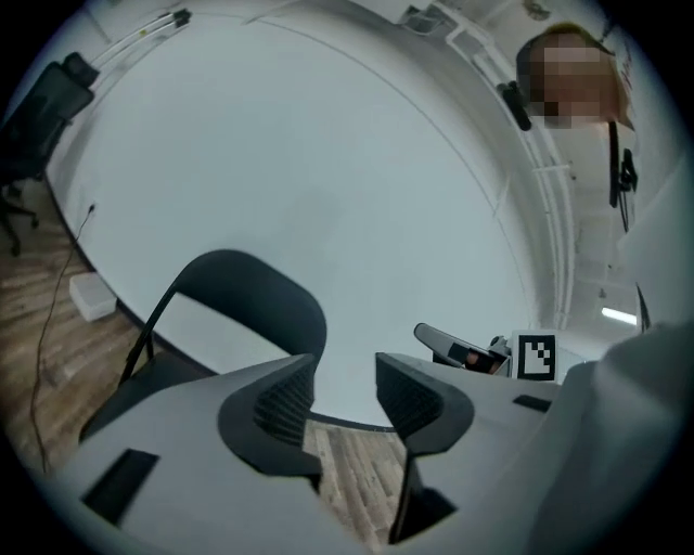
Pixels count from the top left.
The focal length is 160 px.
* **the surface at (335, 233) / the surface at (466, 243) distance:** 947 millimeters
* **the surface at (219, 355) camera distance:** 687 millimeters
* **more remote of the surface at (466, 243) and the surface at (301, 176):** the surface at (466, 243)
